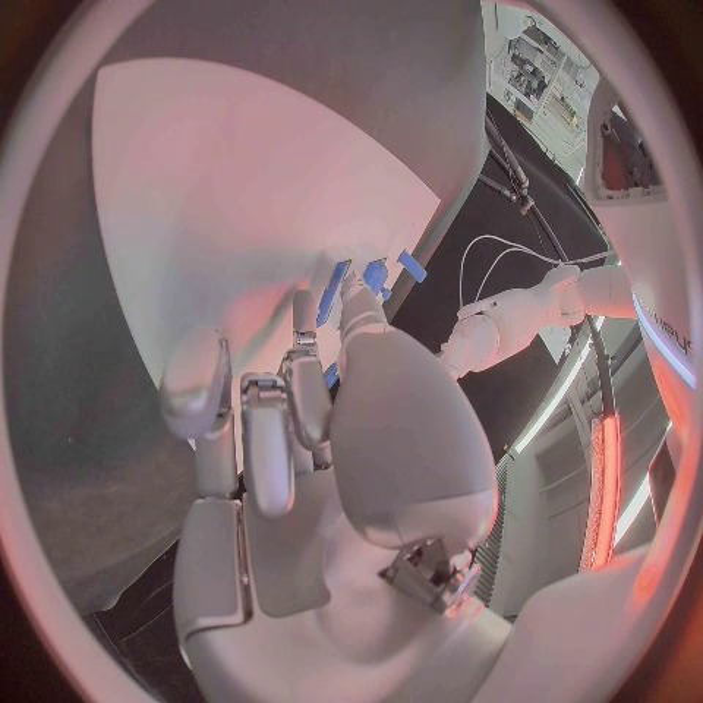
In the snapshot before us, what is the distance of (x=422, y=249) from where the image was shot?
41.8cm

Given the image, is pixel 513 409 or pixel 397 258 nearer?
pixel 397 258

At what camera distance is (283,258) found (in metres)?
0.096

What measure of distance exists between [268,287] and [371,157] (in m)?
0.086

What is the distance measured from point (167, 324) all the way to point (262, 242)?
0.161 feet

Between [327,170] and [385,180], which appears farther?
[385,180]

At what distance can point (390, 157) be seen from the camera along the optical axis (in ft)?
0.354

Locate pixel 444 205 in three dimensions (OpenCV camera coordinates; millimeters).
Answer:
(198, -230, 322)

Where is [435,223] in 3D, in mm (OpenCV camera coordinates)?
(190, -212, 353)

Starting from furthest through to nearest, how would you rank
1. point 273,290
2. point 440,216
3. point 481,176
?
point 481,176
point 440,216
point 273,290

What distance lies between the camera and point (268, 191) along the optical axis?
65mm

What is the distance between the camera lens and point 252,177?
5.6cm

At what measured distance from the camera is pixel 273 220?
0.076 meters

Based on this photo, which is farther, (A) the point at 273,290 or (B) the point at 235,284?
(A) the point at 273,290

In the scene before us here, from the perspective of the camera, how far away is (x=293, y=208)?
8.0 cm

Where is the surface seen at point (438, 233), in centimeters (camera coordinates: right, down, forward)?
(25.6, -25.5, 46.6)

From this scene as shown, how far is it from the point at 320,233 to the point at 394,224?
0.374 feet

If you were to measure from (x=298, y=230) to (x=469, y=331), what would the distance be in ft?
1.120

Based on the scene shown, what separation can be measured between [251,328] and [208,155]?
0.260 ft

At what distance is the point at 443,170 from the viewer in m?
0.198

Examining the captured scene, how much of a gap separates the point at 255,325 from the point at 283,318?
0.080ft

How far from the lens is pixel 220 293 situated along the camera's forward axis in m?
0.075

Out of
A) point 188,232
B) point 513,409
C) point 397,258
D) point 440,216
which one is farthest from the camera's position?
point 513,409
